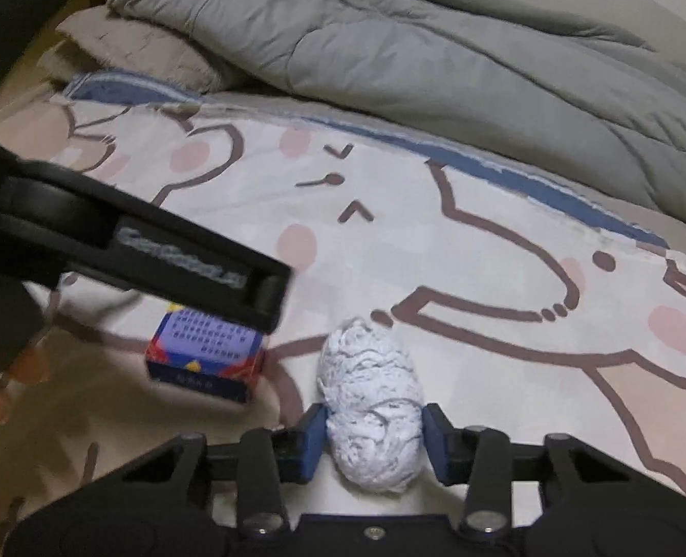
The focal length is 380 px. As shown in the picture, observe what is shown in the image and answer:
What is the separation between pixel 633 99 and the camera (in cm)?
37.9

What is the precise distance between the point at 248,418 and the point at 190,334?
2.11 inches

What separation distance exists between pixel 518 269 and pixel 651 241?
0.221m

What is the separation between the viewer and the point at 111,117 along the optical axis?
1.413 ft

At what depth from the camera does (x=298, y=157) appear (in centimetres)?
32.3

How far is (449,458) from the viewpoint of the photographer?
91mm

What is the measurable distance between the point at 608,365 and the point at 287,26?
588mm

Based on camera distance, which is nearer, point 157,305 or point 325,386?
point 325,386

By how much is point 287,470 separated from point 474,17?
2.278ft

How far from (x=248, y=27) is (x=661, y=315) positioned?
2.062 ft

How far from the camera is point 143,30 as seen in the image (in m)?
0.487

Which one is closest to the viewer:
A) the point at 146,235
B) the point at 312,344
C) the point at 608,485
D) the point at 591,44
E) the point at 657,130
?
the point at 608,485

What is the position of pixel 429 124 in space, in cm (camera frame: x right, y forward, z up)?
(11.1, 47.3, 20.8)

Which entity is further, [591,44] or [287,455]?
[591,44]

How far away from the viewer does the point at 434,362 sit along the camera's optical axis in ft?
0.659

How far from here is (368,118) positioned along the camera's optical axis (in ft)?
1.648

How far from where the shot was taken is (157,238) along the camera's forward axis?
0.084 meters

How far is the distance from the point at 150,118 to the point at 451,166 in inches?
14.24

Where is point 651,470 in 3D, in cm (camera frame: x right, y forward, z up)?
(17.7, 14.4, -10.6)

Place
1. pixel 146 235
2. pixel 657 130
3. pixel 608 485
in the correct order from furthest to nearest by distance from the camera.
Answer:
pixel 657 130
pixel 146 235
pixel 608 485

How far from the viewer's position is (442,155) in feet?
1.158

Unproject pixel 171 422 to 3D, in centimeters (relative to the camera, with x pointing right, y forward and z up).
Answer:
(-8.6, 16.5, -6.8)

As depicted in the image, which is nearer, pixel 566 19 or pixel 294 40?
pixel 294 40
